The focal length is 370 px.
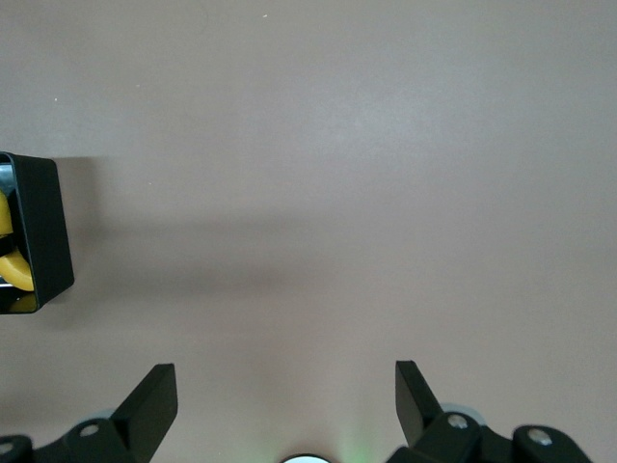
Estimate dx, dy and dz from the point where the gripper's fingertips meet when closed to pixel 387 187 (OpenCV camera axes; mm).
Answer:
(137, -135, 456)

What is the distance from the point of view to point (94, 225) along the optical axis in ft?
2.12

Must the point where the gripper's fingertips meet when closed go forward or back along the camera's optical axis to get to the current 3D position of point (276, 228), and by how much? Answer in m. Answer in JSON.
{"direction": "forward", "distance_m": 0.474}

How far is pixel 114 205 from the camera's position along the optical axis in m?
0.64

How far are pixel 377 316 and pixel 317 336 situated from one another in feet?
0.37

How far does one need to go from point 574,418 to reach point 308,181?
0.66 m

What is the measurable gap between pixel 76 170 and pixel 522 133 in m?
0.74

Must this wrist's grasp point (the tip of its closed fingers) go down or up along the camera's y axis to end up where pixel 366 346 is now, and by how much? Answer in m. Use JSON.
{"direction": "down", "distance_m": 0.146}

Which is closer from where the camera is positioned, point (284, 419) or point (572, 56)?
point (572, 56)

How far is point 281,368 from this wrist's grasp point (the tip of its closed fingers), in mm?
559

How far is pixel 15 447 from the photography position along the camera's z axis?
96 millimetres

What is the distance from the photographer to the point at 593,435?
0.69 meters

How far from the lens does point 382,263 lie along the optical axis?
2.114 ft

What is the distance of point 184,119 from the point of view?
0.61 metres

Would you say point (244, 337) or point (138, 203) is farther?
point (244, 337)

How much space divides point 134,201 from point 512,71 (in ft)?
2.14

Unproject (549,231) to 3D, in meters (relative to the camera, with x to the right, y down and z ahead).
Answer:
(0.404, -0.002, 0.625)

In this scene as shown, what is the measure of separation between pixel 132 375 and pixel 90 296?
0.17m

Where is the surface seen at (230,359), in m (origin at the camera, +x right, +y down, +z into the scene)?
(-0.148, 0.233, 0.687)

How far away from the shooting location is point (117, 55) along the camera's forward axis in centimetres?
59.1

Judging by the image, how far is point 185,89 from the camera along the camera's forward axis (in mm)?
598

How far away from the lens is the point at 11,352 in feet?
2.29

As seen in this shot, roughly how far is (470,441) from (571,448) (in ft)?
0.08

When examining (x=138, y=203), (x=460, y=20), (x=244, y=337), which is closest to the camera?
(x=460, y=20)

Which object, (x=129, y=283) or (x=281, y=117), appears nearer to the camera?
(x=281, y=117)

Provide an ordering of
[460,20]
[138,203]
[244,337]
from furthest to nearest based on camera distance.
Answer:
[244,337] > [138,203] > [460,20]

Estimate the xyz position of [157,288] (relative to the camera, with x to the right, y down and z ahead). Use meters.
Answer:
(-0.274, 0.100, 0.665)
